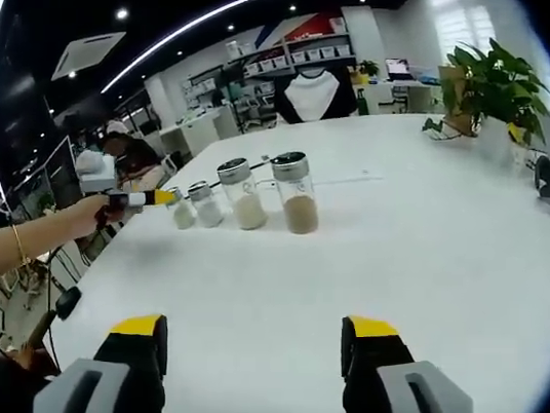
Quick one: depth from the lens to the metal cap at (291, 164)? 11.3 inches.
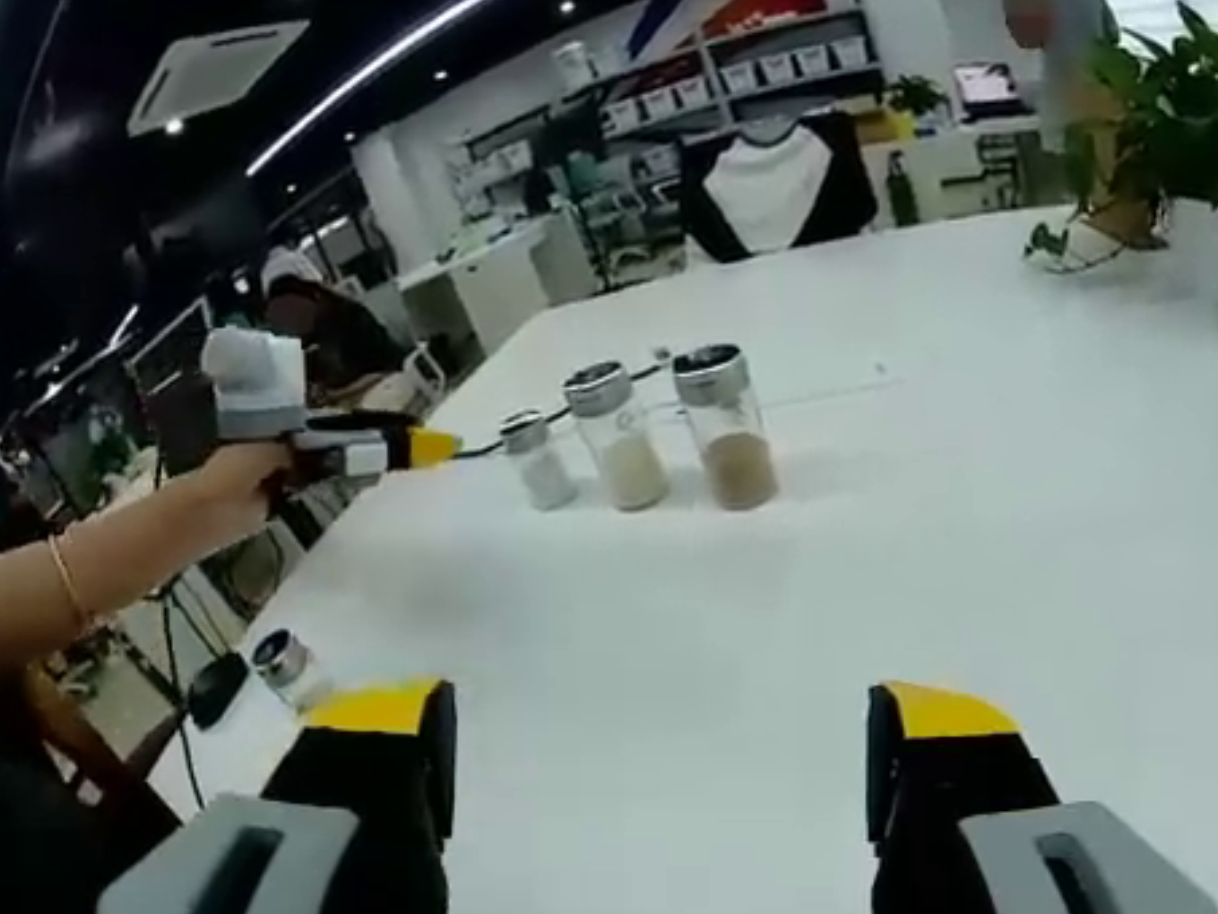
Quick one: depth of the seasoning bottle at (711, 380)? 15.8 inches.
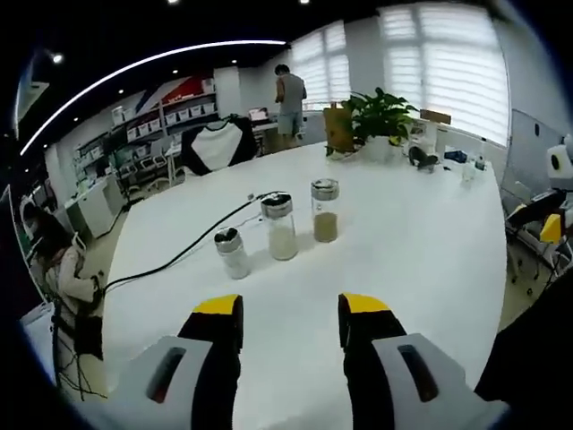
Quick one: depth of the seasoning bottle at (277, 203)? 11.8 inches.
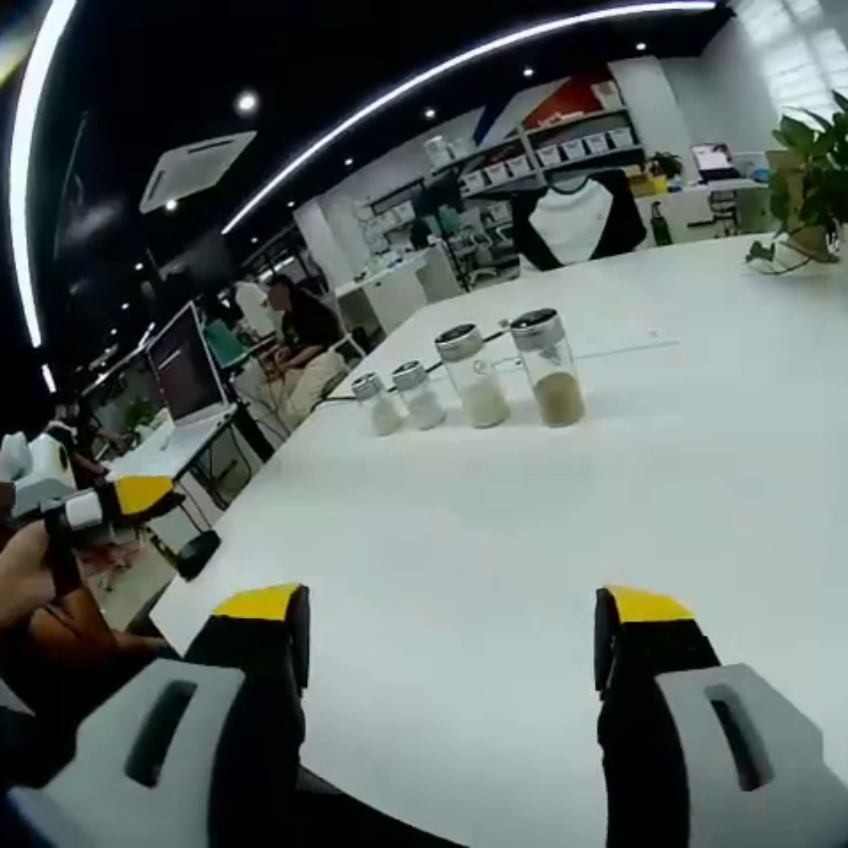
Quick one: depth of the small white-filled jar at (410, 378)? 19.3 inches.
